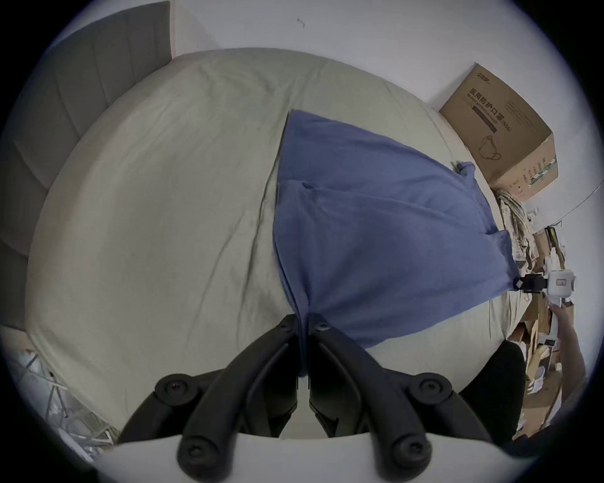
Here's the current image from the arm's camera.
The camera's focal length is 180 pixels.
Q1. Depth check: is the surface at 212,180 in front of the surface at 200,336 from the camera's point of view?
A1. no

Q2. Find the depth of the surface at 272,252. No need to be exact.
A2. 16 centimeters

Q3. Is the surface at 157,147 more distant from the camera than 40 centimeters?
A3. no

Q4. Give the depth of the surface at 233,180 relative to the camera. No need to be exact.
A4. 18 centimeters

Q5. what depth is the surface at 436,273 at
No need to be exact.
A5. 20 centimeters

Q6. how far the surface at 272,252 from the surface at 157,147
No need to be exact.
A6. 23 centimeters

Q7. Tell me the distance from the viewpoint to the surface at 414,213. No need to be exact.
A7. 22 centimeters

